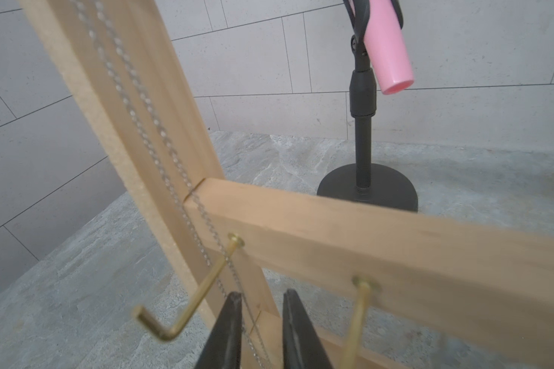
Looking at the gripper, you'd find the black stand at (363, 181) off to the right in this shot.
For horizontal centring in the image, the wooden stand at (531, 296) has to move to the left.
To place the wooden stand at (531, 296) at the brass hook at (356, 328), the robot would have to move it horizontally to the left in the image.
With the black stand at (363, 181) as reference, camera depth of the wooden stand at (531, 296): closer.
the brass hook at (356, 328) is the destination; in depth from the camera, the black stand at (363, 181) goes closer
